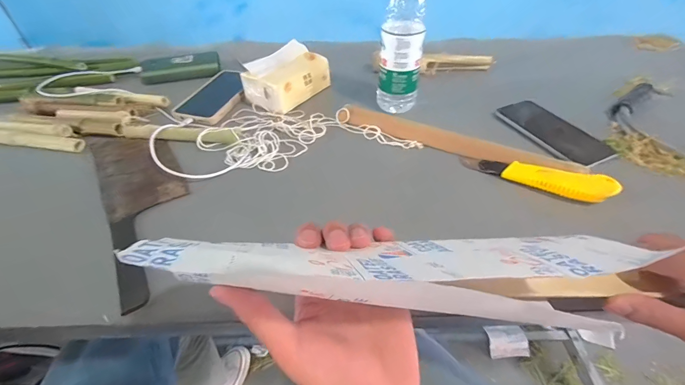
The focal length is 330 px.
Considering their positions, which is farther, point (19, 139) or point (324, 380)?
point (19, 139)

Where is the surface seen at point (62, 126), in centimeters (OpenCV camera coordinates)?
(-42.9, -10.1, 50.6)

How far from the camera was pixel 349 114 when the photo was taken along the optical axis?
0.524 m

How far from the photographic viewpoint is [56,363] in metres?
0.492

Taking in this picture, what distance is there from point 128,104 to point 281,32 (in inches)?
30.07

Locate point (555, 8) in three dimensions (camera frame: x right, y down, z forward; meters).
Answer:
(1.076, -0.930, 1.669)

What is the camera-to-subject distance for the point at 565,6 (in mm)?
1632

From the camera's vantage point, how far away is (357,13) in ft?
3.686

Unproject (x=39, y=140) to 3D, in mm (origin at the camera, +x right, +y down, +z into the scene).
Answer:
(-445, -76, 485)

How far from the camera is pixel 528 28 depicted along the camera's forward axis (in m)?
1.826

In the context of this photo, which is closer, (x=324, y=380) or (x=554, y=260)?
(x=554, y=260)

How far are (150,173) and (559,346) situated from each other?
1233 millimetres

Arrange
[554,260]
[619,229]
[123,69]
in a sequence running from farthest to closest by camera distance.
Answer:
[123,69]
[619,229]
[554,260]

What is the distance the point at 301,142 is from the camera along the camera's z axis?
49.0 centimetres

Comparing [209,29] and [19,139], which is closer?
[19,139]

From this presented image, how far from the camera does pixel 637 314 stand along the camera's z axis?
9.95 inches

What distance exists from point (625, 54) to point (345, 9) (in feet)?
2.623

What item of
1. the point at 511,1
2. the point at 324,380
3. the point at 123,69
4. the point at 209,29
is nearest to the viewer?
the point at 324,380

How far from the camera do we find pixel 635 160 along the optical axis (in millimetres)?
448

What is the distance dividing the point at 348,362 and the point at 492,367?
100.5 cm

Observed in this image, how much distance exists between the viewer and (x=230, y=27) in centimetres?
114.4

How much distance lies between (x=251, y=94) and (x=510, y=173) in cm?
41.3

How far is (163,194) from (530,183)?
1.493ft
